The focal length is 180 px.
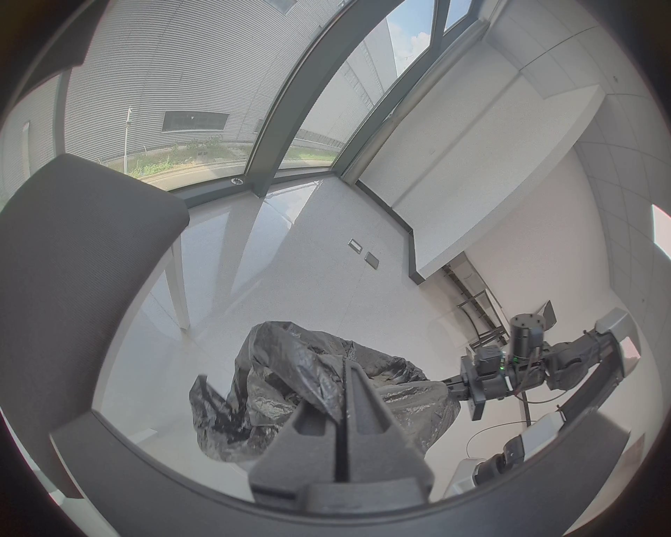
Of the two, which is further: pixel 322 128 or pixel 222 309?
pixel 322 128

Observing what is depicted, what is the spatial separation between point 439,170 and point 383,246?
4.740 feet

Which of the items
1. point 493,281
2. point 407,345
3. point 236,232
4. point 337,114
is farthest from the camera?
point 493,281

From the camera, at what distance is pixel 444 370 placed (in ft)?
3.538

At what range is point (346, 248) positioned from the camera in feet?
4.094

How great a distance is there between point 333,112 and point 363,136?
0.831 m

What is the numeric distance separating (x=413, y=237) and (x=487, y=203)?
43.33 inches

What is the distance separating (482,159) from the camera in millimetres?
1649

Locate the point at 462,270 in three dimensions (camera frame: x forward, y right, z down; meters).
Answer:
(2.307, 1.843, 0.013)

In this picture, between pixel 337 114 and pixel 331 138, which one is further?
pixel 331 138

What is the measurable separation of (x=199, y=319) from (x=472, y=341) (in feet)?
8.163

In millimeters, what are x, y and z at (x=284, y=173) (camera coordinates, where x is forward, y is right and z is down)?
(1262, -392, -737)

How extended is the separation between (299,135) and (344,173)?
116.7 cm

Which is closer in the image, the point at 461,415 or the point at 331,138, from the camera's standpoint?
the point at 461,415

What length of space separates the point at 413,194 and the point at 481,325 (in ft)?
7.483

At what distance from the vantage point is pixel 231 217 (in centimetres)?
79.8

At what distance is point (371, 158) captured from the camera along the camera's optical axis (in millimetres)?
1993

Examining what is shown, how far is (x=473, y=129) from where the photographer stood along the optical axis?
153.9cm

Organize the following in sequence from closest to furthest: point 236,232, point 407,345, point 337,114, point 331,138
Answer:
point 236,232
point 407,345
point 337,114
point 331,138

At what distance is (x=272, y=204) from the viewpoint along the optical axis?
1.050m

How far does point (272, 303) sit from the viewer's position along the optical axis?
26.61 inches

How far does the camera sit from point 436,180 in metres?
2.054

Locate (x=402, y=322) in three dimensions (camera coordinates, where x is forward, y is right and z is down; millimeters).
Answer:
(1112, 437, 348)
